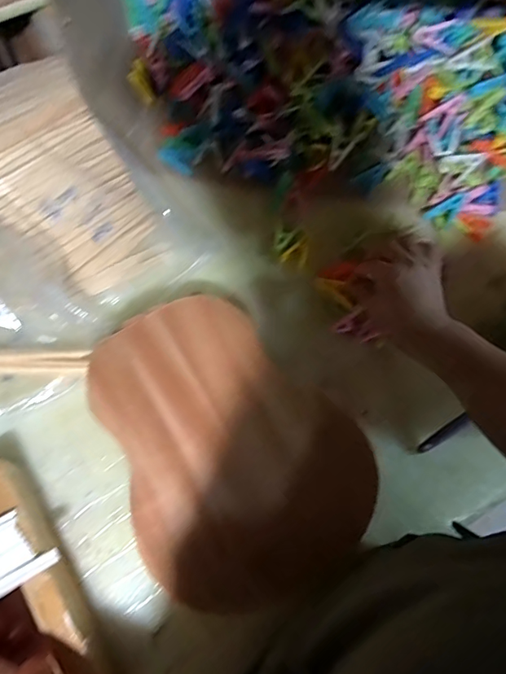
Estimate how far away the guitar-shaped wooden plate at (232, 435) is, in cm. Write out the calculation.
Edges: (184, 298), (286, 599)
True size: about 33.2 cm
Size in pixels = sqrt((286 - 184)^2 + (599 - 298)^2) = 318 px
Focal length: about 460 px
Distance = focal length * true size / size in pixels = 460 * 33.2 / 318 = 48.0 cm
